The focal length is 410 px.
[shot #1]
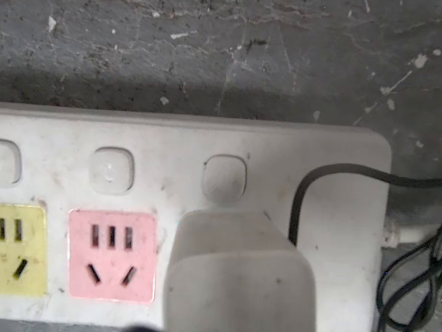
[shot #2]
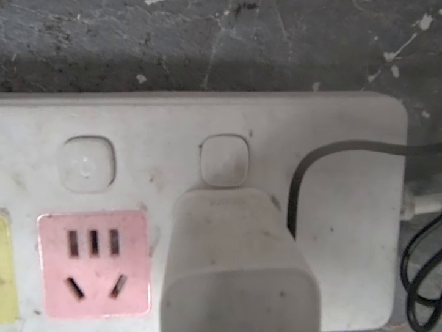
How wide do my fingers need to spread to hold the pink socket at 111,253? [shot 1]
about 1.3in
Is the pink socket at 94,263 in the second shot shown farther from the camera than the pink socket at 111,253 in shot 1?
no
